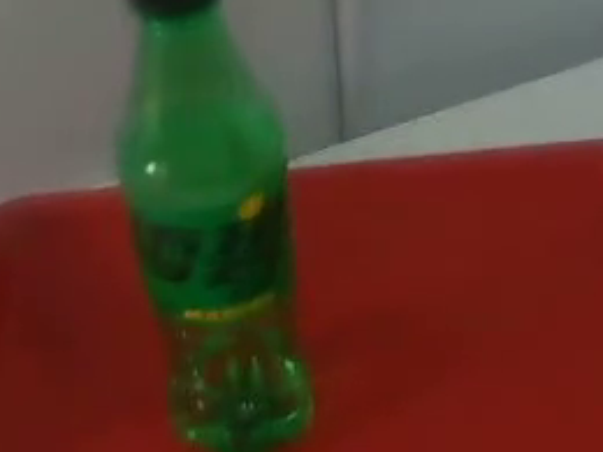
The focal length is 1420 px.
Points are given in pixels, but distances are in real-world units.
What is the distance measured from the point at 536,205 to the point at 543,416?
136 mm

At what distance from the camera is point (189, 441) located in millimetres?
612

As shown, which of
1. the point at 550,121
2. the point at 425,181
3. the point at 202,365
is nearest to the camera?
the point at 202,365

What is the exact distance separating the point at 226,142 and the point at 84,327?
0.681ft

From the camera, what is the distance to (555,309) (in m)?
0.667

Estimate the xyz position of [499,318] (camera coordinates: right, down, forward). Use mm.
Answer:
(93, 44, 665)

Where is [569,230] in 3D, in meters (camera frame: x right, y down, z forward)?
(0.134, 0.002, 0.703)

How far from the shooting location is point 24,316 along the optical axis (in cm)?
68.7

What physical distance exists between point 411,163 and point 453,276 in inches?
2.91

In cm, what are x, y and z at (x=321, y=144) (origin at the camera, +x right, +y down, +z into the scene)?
(1.1, -4.6, 80.4)

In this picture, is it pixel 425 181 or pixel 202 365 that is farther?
pixel 425 181

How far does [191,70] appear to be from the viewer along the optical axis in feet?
1.602

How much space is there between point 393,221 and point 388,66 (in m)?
0.115

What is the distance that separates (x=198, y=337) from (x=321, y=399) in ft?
0.328

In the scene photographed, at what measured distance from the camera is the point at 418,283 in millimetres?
685

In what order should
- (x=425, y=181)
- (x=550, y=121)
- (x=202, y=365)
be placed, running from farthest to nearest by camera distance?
1. (x=550, y=121)
2. (x=425, y=181)
3. (x=202, y=365)

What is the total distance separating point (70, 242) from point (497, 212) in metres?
0.214

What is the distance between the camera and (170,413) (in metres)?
0.635

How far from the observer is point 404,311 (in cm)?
67.3

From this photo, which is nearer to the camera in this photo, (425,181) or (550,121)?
(425,181)

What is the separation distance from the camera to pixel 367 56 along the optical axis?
779mm

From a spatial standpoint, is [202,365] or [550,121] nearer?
[202,365]

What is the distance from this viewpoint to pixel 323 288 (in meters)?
0.687
